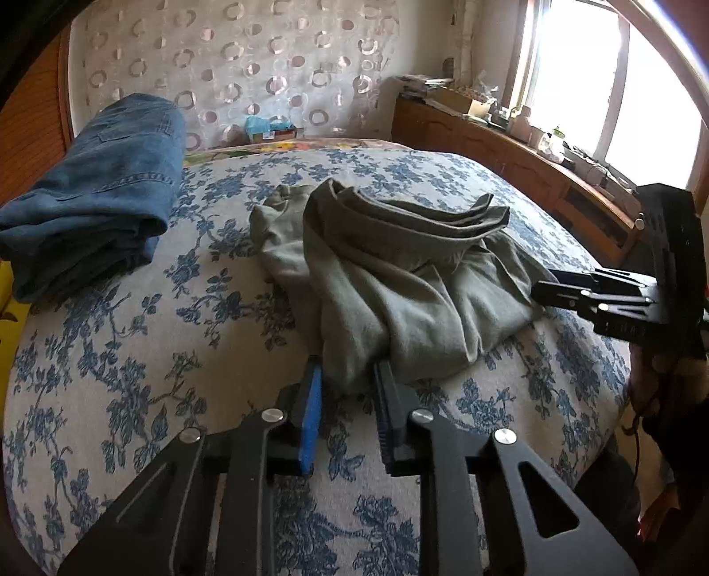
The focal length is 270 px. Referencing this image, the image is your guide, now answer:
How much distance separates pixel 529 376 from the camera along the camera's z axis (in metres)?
0.14

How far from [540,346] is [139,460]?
0.820 feet

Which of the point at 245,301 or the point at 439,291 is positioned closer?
the point at 439,291

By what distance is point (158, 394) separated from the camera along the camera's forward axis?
10.9cm

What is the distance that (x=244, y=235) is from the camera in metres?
0.20

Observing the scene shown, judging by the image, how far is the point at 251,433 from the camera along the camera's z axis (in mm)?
66

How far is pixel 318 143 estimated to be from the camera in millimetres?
1146

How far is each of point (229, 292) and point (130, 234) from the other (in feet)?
0.28

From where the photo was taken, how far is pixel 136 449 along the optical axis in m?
0.09

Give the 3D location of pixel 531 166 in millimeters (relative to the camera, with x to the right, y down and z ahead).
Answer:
(922, -652, 1022)

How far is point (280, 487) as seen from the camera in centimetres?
9.2

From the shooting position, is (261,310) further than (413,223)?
Yes

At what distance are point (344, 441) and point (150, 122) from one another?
30.6 centimetres

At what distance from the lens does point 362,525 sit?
3.28 inches

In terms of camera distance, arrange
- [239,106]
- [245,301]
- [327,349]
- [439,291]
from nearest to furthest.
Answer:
[327,349]
[439,291]
[245,301]
[239,106]

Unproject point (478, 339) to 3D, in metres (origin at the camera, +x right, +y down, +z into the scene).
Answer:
(0.073, 0.023, 0.138)

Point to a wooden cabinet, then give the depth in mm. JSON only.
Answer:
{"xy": [508, 149], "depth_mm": 1106}

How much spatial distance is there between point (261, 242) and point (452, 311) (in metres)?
0.13
